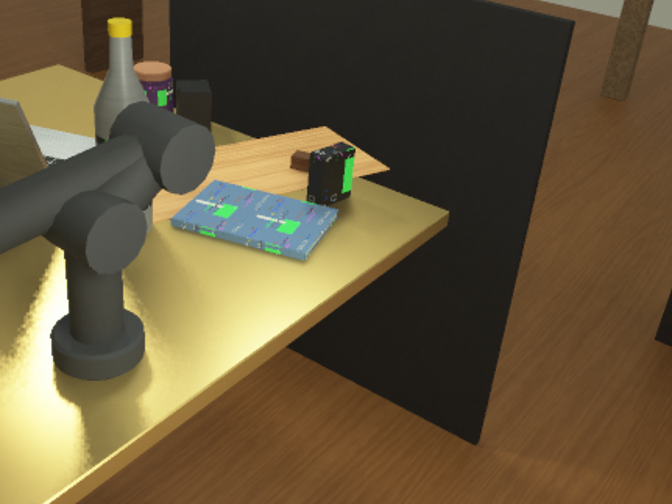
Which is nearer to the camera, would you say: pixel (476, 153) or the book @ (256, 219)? book @ (256, 219)
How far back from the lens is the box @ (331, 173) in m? 1.32
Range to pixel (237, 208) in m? 1.29
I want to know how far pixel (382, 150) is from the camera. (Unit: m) 1.82
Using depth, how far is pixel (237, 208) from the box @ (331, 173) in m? 0.15
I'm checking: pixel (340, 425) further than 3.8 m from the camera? No.
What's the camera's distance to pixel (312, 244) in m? 1.22
